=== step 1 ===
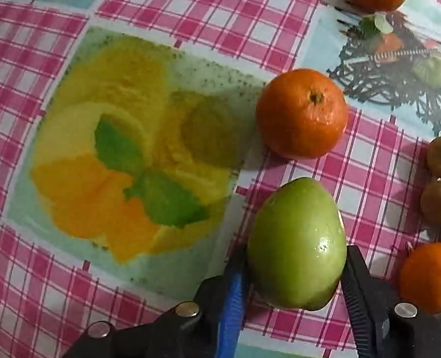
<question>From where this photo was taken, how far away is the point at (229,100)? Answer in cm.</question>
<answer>I'd say 14.6 centimeters.</answer>
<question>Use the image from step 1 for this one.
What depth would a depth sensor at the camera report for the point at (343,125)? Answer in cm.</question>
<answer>The point at (343,125) sits about 11.9 centimeters away.</answer>
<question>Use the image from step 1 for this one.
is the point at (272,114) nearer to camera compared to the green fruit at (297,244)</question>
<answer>no</answer>
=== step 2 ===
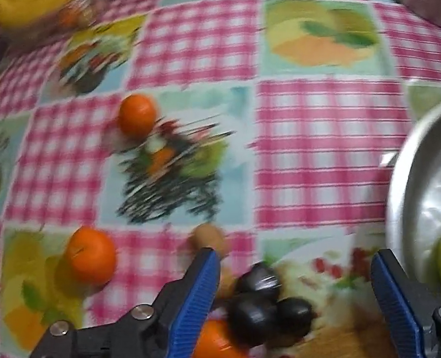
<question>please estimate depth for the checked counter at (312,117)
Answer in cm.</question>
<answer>The depth is 21.9 centimeters.</answer>
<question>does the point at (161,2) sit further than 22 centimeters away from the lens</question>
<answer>yes</answer>
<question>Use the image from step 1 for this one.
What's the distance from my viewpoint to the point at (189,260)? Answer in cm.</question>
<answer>Roughly 13.4 centimeters from the viewpoint.</answer>
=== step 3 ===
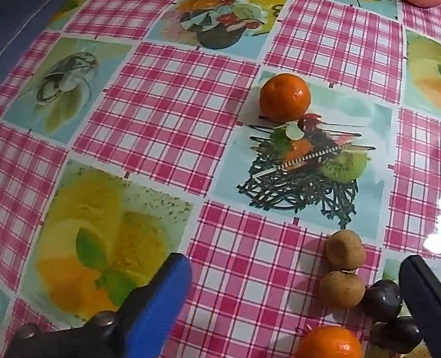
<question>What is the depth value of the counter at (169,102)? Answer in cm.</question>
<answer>Its depth is about 23.9 centimeters.</answer>
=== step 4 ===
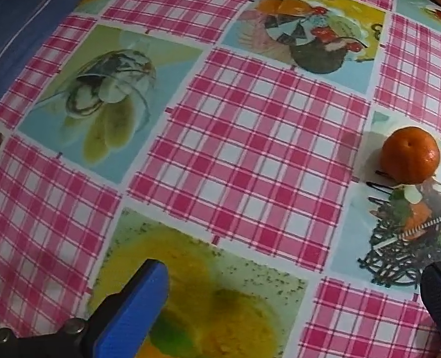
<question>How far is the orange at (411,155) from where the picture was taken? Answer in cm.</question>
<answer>It's roughly 14.9 centimeters from the lens.</answer>
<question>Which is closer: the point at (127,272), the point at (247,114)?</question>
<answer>The point at (127,272), it seems.</answer>
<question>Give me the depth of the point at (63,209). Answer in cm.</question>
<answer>18.0 centimeters.</answer>
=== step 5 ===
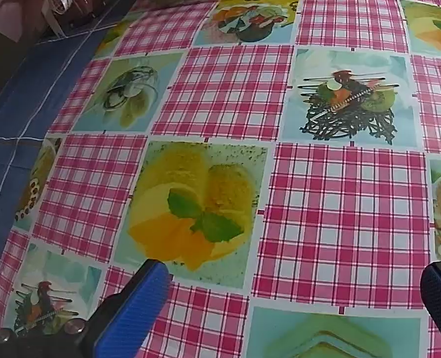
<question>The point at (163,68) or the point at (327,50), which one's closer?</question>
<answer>The point at (327,50) is nearer.</answer>
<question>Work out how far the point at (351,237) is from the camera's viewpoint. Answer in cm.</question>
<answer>Depth: 19.5 centimeters.</answer>
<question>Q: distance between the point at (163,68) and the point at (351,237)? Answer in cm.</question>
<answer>Approximately 27.3 centimeters.</answer>
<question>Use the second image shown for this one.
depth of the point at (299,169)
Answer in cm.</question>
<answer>It's roughly 20.6 centimeters from the lens.</answer>
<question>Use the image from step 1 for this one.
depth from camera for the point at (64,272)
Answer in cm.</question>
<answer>I'd say 13.2 centimeters.</answer>
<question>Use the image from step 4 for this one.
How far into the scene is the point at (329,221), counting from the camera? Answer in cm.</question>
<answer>Roughly 16.7 centimeters from the viewpoint.</answer>
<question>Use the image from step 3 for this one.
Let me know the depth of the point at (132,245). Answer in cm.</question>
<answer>Approximately 19.7 centimeters.</answer>
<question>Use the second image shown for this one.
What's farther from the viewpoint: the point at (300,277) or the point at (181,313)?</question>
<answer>The farther one is the point at (300,277).</answer>
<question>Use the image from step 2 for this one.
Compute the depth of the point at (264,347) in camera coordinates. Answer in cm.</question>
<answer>I'd say 16.7 centimeters.</answer>
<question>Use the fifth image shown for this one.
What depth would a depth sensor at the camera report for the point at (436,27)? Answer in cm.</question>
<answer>25.9 centimeters from the camera.</answer>
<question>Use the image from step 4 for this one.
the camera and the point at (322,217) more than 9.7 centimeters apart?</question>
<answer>yes</answer>
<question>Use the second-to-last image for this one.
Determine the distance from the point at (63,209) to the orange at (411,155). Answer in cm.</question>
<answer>That's roughly 21.8 centimeters.</answer>
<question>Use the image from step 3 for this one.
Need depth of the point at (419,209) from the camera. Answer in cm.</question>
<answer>Maybe 18.4 centimeters.</answer>
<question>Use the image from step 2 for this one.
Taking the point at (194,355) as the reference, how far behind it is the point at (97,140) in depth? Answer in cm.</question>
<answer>10.7 centimeters, approximately.</answer>
